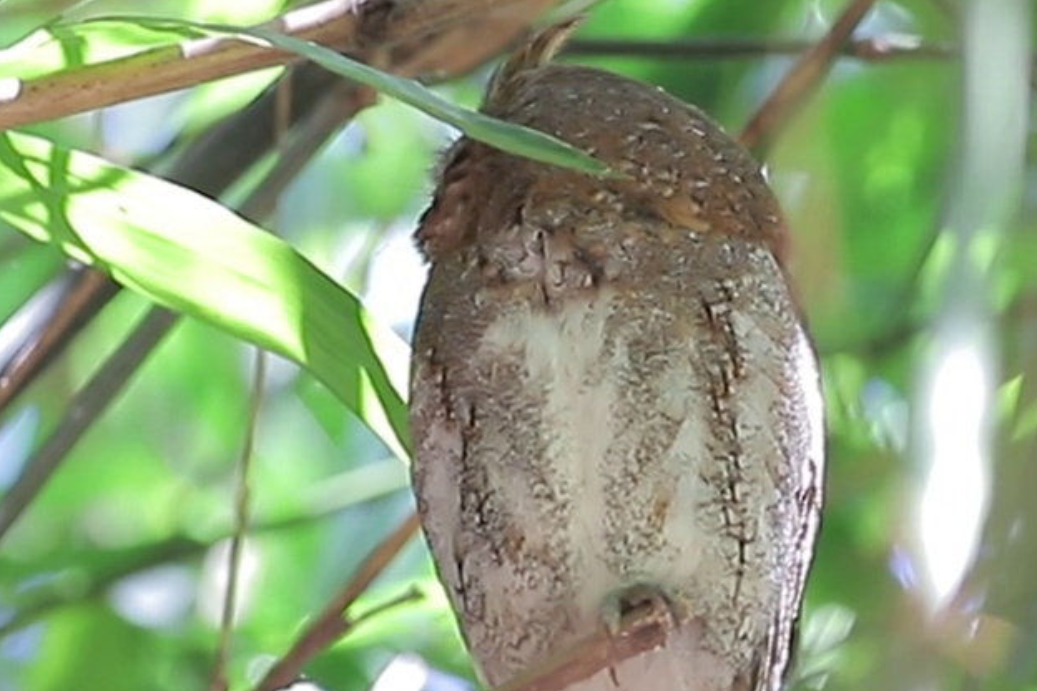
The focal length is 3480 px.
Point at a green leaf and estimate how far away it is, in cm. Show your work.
Pixel: (412, 98)
Edges: (137, 17), (609, 170)
Apparent span = √((609 − 137)² + (170 − 17)²) = 496 px
Physical span ≈ 8.8 cm
Depth = focal length × physical span / apparent span = 3480 × 8.8 / 496 = 61.7 cm
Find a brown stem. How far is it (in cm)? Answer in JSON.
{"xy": [266, 688], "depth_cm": 85.5}
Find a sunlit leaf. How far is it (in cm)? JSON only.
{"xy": [183, 261], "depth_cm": 70.6}
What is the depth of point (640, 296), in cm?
69.9
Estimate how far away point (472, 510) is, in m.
0.710
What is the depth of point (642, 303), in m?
0.698
